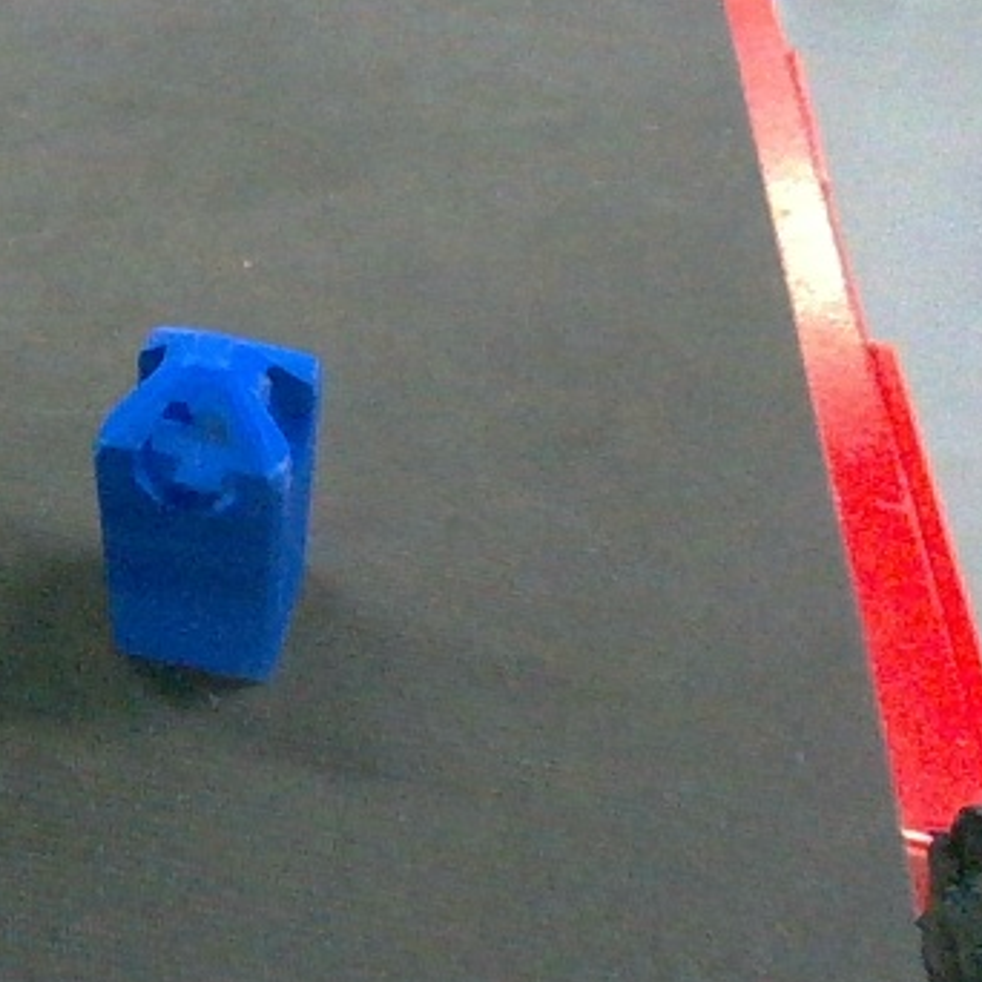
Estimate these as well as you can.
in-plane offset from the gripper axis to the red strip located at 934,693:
right: 16.3 centimetres, down: 14.7 centimetres
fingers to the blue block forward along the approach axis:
15.3 centimetres
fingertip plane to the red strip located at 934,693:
18.5 centimetres
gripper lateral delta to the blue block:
left: 4.0 centimetres
